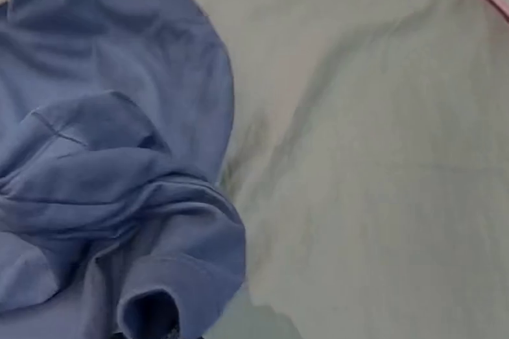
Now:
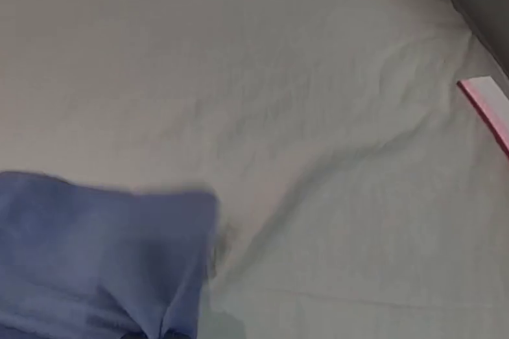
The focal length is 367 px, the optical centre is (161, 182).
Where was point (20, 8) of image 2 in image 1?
out of view
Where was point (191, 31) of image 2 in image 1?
out of view
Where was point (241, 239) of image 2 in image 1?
[281, 116]
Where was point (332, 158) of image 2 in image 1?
[353, 36]
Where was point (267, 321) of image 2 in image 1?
[328, 191]
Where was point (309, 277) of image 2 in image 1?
[360, 145]
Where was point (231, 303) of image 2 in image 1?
[286, 177]
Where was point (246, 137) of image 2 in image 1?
[263, 25]
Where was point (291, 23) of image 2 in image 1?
out of view
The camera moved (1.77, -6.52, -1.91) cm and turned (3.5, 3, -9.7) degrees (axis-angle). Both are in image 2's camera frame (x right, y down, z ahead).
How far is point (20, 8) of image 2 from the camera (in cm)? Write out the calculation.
In image 1: out of view, so can't triangulate
Depth ≈ 41.5 cm
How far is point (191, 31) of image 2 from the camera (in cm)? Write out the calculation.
In image 1: out of view, so can't triangulate
Depth ≈ 41.7 cm
